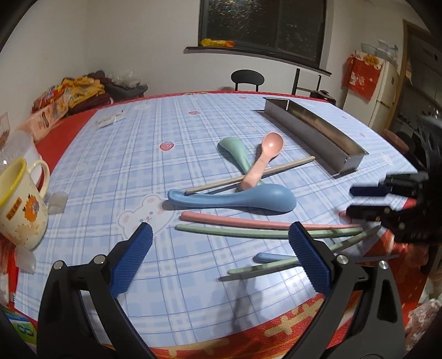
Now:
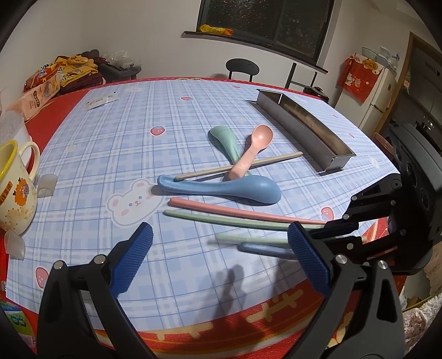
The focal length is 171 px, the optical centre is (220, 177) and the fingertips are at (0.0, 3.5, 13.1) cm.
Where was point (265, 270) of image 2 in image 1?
[284, 281]
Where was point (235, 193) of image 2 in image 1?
[248, 203]
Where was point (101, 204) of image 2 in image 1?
[111, 220]
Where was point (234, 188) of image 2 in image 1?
[247, 199]
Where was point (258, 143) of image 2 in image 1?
[269, 151]
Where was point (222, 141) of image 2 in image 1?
[232, 152]
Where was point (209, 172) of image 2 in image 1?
[221, 184]
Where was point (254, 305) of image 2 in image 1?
[273, 318]
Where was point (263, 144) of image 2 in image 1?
[274, 151]
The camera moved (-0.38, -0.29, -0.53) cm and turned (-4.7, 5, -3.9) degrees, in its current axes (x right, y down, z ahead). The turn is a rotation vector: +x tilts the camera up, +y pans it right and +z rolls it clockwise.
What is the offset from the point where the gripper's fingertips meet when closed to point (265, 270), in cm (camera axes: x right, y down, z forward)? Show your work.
In image 1: (284, 281)
Lens distortion: too large to triangulate
Depth ~ 14.0 cm
Right of the camera ~ 4.2 cm
Down from the camera ~ 8.8 cm
Offset = (right, down, depth) - fingertips = (4.2, 8.8, 14.0) - (0.0, 3.5, 13.1) = (4.2, 5.3, 0.9) cm
Between the fingers? no
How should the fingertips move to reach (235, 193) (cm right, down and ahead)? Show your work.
In image 1: (248, 203)
Lens distortion: small
Corrected for the turn = (248, 203) rotated by (4.7, -5, 3.9) degrees = (231, 190)
Disparity in x = 231 - 235 = -4 px, too small to triangulate
Depth ~ 18.9 cm
Right of the camera = (x - centre x) * depth / focal length = (235 - 220) * 18.9 / 171 = 1.7 cm
Down from the camera = (y - centre y) * depth / focal length = (193 - 177) * 18.9 / 171 = 1.8 cm
Offset = (right, down, depth) - fingertips = (1.7, 1.8, 18.9) - (0.0, 3.5, 13.1) = (1.7, -1.7, 5.8) cm
Between the fingers? no
